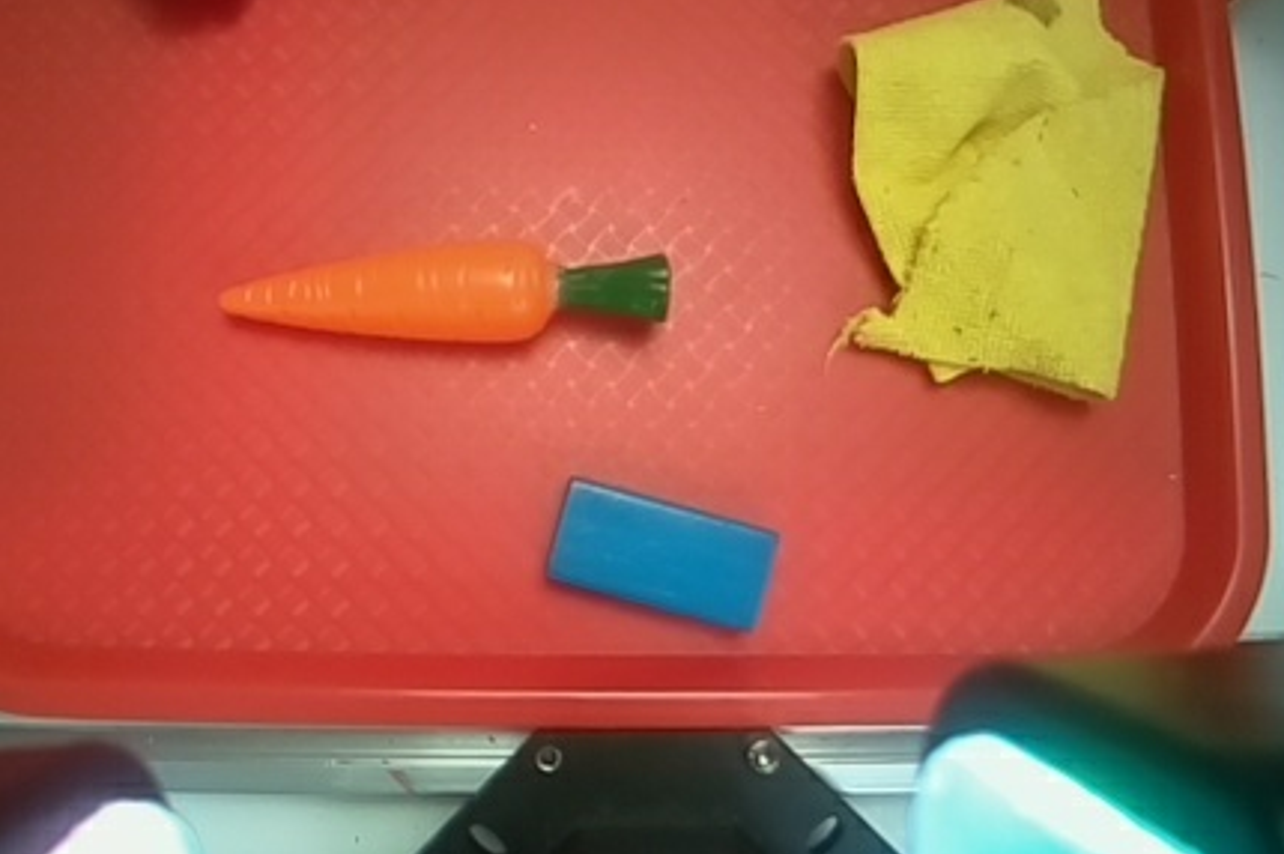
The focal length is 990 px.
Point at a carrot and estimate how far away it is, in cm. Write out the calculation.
Pixel: (407, 291)
Endpoints: (222, 294), (670, 294)
Size in the image = 670 - 222 = 448 px
Actual size ≈ 12.7 cm
Distance = focal length * actual size / size in the image = 990 * 12.7 / 448 = 28.1 cm
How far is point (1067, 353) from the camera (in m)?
0.280
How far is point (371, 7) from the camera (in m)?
0.299
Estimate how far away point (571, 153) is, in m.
0.296
